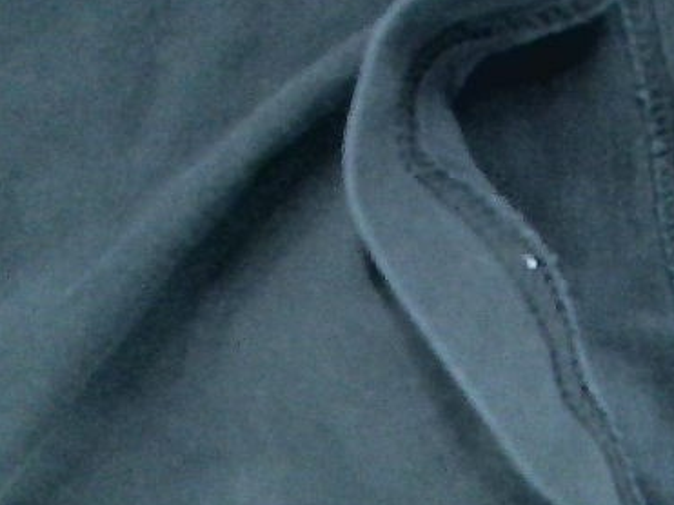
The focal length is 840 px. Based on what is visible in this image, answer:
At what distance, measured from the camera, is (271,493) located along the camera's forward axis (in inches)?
6.85

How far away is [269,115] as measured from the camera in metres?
0.154

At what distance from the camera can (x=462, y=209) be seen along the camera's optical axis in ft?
0.487

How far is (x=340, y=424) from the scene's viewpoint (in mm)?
168

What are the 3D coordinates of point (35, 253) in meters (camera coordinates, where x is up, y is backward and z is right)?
(0.000, -0.172, -0.058)

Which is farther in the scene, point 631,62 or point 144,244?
point 144,244

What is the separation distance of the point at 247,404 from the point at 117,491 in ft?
0.115

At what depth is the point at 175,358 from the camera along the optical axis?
173mm

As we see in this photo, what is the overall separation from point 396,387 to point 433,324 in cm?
2.1

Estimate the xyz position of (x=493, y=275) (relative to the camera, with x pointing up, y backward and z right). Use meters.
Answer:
(-0.004, -0.149, 0.028)

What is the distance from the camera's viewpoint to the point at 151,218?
16.2 cm

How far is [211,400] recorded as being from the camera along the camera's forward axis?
17.3 centimetres

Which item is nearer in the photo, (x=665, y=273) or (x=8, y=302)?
(x=665, y=273)

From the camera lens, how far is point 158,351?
6.79 inches

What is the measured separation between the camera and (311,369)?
0.166 m

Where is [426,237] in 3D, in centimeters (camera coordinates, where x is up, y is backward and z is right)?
(0.3, -14.8, 1.6)

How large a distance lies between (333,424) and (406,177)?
0.175 ft

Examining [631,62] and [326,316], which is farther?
[326,316]

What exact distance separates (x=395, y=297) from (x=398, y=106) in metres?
0.036
